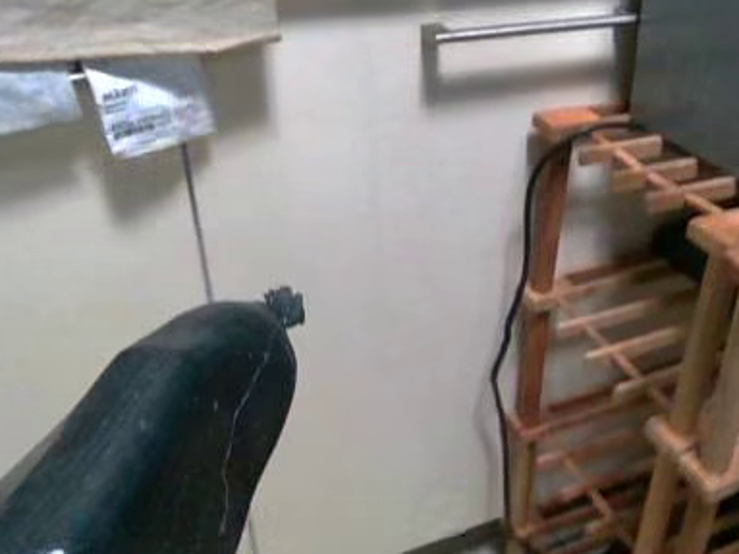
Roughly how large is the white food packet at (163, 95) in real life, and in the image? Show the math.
Actual size ≈ 6.3 cm
Opposite edges: (101, 111), (206, 85)
Size in pixels = √((206 − 101)² + (111 − 85)²) = 108 px
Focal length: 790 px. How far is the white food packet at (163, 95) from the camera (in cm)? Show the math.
Distance from the camera = focal length × actual size ÷ size in pixels = 790 × 6.3 ÷ 108 = 46.1 cm
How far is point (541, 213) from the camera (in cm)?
68.9
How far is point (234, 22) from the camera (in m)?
0.486
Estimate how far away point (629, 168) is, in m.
0.619
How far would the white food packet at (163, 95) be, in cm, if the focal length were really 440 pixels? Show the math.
Distance from the camera = focal length × actual size ÷ size in pixels = 440 × 6.3 ÷ 108 = 25.7 cm
